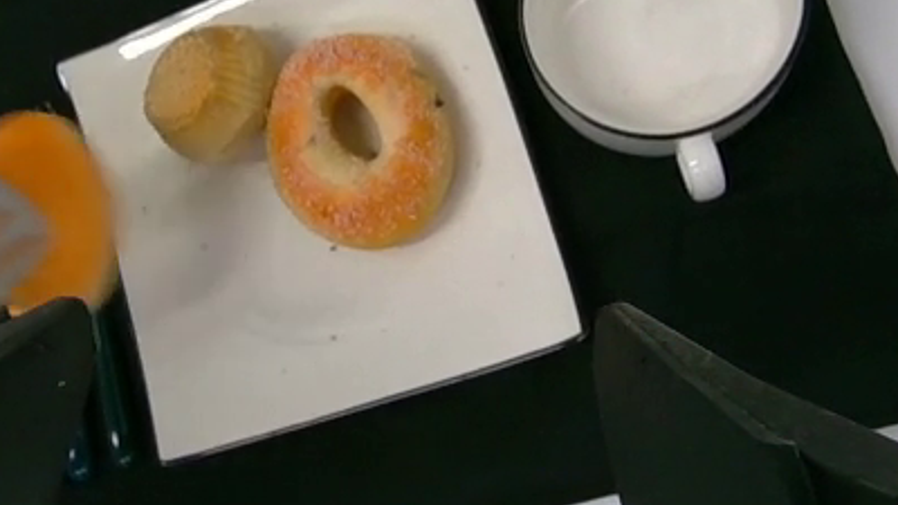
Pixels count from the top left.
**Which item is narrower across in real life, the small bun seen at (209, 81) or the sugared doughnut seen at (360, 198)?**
The small bun.

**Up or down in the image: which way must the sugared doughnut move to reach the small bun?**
Up.

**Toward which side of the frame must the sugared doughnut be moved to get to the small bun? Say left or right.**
Left.

